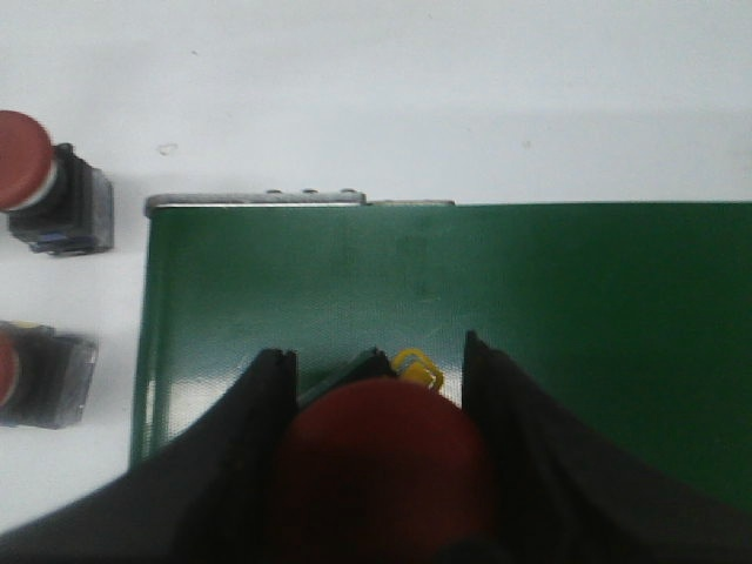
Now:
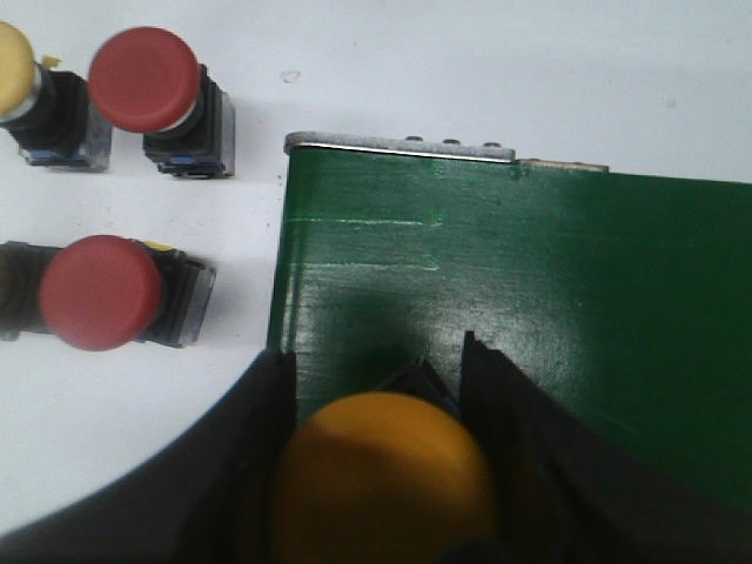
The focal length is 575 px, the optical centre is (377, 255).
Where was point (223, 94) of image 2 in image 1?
[95, 170]
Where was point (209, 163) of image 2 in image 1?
[82, 238]
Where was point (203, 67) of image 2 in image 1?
[69, 145]
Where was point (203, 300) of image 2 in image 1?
[85, 376]
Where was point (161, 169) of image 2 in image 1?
[34, 249]
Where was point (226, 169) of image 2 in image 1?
[102, 242]
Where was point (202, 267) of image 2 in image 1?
[77, 341]
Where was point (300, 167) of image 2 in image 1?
[160, 229]
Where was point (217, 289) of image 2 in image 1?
[101, 364]
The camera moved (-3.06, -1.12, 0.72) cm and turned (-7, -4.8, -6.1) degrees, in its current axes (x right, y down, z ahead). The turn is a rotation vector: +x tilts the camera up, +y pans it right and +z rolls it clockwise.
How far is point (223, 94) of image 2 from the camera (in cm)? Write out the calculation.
Match in image 1: (95, 170)
Lens distortion: small
Without the rotation = (95, 170) rotated by (7, 4.8, 6.1) degrees = (160, 74)
Disparity in x = 160 − 223 = -63 px
Pixels from centre = 160 − 377 = -217 px
Depth = (focal length × move right − pixels from centre × move ahead) / disparity = (575 × (-3.06) − (-217) × 0.72) / (-63) = (-1759.5 − (-156.24)) / (-63) = -1603.26 / (-63) = 25.4 cm
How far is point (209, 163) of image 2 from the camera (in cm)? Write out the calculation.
Match in image 1: (82, 238)
Lens distortion: small
Without the rotation = (82, 238) rotated by (7, 4.8, 6.1) degrees = (144, 141)
Disparity in x = 144 − 209 = -65 px
Pixels from centre = 144 − 377 = -233 px
Depth = (focal length × move right − pixels from centre × move ahead) / disparity = (575 × (-3.06) − (-233) × 0.72) / (-65) = (-1759.5 − (-167.76)) / (-65) = -1591.74 / (-65) = 24.5 cm
